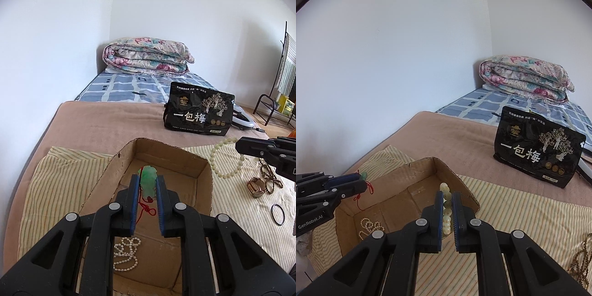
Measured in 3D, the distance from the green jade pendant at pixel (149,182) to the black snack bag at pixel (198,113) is 36.7 centimeters.
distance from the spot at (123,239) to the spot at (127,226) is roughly 16.2 centimeters
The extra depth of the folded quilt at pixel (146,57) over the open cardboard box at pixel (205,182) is 68.4 centimeters.
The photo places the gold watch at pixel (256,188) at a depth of 29.1 centimeters.
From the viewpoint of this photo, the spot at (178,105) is 40.1 centimeters away.
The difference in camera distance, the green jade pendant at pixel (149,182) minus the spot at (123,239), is -6.8 centimeters.
